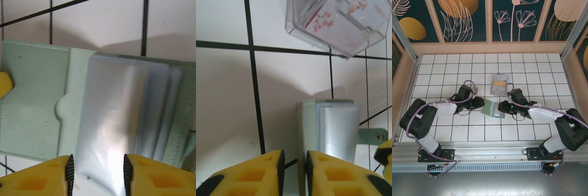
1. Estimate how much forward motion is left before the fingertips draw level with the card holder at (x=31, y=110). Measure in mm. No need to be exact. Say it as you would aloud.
sixty-nine millimetres
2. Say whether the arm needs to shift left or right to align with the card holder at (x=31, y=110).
left
